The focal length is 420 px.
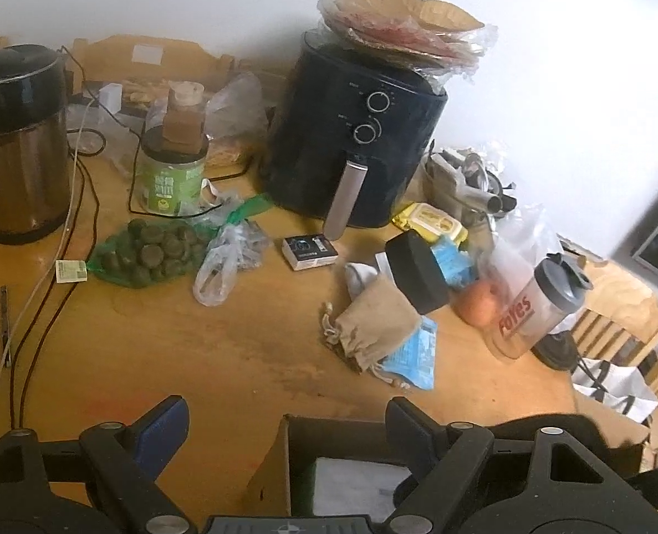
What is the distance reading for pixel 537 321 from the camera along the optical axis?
0.544 meters

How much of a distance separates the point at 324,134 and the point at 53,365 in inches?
18.28

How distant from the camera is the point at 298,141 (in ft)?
1.963

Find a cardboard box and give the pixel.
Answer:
(280, 456)

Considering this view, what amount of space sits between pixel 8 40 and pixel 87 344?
0.915 metres

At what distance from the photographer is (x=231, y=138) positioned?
0.740 metres

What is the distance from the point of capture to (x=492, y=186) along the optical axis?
2.462ft

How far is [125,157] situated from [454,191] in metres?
0.578

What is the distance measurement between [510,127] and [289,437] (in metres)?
0.950

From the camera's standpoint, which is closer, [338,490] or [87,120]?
[338,490]

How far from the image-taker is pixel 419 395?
1.675 ft

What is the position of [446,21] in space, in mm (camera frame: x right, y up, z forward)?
(164, 331, 469)

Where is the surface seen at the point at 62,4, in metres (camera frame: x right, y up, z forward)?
(-0.596, 0.648, 0.673)

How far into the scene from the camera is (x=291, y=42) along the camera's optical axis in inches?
32.01

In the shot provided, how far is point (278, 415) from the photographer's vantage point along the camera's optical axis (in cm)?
42.5

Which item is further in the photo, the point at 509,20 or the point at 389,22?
the point at 509,20

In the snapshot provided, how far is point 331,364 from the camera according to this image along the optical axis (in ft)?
1.638

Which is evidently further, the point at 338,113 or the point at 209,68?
the point at 209,68
